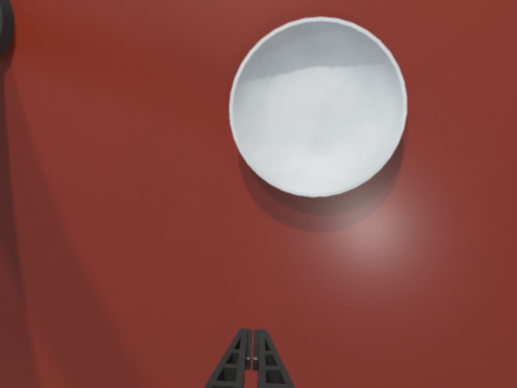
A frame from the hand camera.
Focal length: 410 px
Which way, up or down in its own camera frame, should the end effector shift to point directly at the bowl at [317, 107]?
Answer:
up
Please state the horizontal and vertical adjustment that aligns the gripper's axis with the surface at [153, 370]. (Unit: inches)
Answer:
left: 4.8 inches, down: 7.8 inches
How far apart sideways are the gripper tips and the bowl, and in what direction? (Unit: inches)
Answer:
right: 2.2 inches
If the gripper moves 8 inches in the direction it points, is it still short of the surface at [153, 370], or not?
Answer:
yes
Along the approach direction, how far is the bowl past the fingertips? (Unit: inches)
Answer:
approximately 9.7 inches
